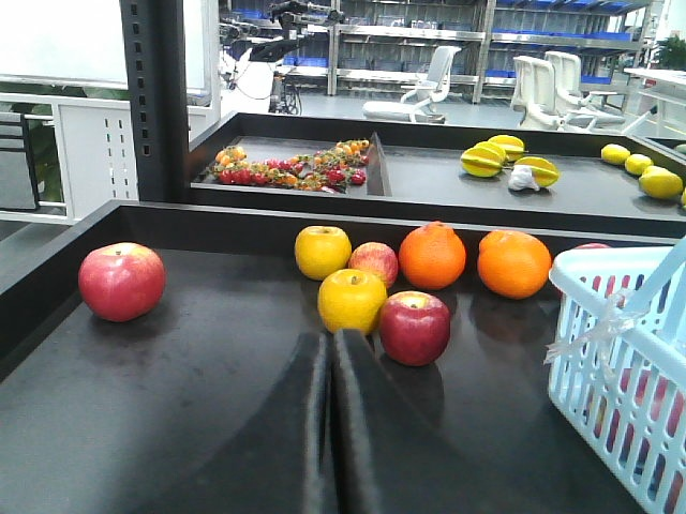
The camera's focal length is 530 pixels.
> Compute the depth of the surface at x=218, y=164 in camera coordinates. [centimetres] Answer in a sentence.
In camera coordinates, the surface at x=218, y=164 has a depth of 122.7 cm.
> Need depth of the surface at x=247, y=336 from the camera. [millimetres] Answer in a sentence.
In this image, the depth of the surface at x=247, y=336 is roughly 619 mm.
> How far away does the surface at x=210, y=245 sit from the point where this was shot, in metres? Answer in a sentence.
The surface at x=210, y=245 has a depth from the camera of 0.825 m.
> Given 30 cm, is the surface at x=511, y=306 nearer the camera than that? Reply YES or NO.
NO.
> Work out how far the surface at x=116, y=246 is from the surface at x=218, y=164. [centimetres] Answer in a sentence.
Taking depth into account, the surface at x=116, y=246 and the surface at x=218, y=164 are 62.4 cm apart.
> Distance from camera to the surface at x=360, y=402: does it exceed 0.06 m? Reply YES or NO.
YES.
